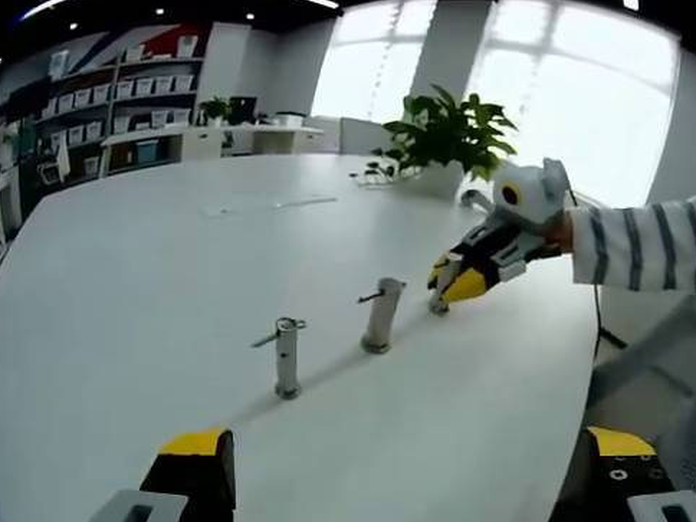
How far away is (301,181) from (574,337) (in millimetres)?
695

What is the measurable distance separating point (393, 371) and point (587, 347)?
0.287m

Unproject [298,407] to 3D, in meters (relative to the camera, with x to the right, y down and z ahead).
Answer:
(-0.038, 0.101, 0.195)

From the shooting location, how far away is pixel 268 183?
28.51 inches

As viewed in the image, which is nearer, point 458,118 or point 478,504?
point 478,504

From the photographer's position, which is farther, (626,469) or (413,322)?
(413,322)

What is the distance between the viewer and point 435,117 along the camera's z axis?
87.1 cm

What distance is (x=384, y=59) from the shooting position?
10.299 ft

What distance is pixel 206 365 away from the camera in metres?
0.214

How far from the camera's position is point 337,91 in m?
3.815

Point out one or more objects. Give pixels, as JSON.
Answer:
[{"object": "white-and-dark striped sleeve", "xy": [669, 237]}]

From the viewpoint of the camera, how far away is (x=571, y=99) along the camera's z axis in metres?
1.723

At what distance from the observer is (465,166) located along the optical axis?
794 millimetres

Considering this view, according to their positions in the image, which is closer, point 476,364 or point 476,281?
point 476,364

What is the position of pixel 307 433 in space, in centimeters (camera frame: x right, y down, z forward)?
(-3.1, 11.1, 17.7)

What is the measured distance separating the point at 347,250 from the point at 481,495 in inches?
13.69

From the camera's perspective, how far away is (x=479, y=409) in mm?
207

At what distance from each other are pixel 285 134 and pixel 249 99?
821mm
